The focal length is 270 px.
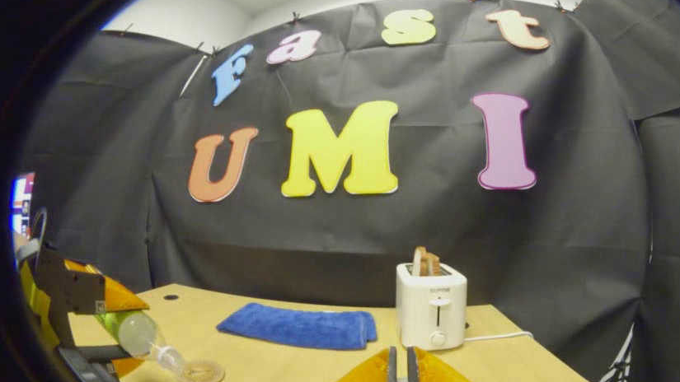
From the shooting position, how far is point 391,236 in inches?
27.96

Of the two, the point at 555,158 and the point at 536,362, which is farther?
the point at 555,158

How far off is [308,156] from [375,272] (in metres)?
0.449

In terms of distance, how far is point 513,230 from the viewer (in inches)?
23.27

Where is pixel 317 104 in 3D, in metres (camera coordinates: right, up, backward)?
(-0.084, 0.330, -0.879)

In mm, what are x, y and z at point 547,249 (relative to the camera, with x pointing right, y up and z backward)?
(519, -143, -526)

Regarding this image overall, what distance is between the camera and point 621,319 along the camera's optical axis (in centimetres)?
34.5

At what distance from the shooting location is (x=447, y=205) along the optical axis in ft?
2.180

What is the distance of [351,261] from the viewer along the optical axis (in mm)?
744

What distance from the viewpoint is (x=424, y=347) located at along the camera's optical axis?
15.98 inches

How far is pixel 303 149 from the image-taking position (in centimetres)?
86.0

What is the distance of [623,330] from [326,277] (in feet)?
3.018

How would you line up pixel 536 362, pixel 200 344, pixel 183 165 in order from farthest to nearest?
pixel 183 165, pixel 200 344, pixel 536 362

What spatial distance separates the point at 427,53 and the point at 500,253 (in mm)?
754

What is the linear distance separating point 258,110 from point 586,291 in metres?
1.241

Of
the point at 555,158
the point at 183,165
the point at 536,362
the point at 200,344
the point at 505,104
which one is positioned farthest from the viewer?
the point at 183,165

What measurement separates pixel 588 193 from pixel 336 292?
789mm

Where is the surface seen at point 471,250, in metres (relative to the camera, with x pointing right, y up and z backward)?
(0.344, -0.168, -0.634)

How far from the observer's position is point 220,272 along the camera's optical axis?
92.2cm

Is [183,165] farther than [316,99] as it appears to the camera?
Yes

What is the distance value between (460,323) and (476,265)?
0.268 m

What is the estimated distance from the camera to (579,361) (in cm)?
37.5

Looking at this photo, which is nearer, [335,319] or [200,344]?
[200,344]
